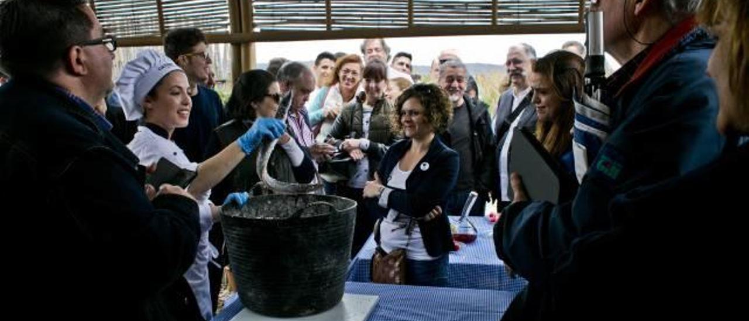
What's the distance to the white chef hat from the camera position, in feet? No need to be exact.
9 ft
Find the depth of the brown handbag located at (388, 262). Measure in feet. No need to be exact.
10 ft
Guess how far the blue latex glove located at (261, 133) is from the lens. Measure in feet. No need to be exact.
9 ft
